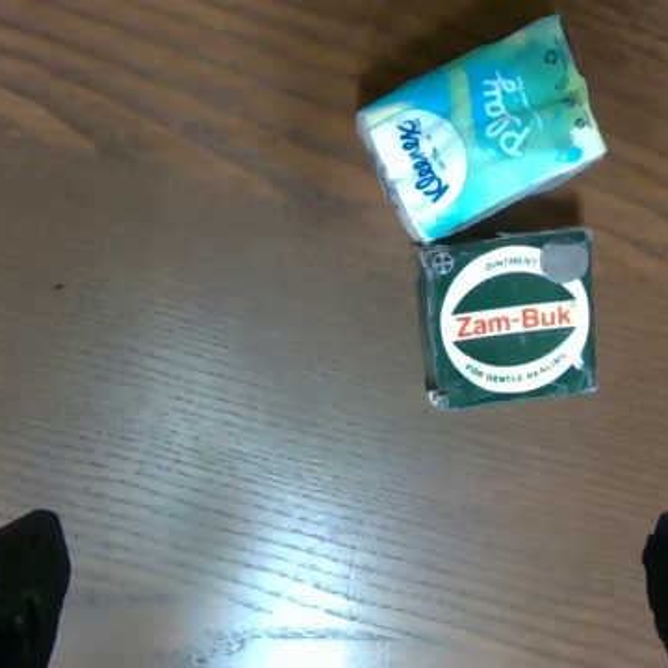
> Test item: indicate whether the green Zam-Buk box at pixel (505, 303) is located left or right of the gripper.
right
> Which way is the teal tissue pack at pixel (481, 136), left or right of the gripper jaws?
right
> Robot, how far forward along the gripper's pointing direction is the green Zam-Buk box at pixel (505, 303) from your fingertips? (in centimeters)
13.5cm
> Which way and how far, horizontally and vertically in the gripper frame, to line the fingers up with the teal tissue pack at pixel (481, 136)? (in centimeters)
right 4.4cm; up 4.3cm
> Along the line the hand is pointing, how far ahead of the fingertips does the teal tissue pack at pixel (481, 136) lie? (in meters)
0.141m
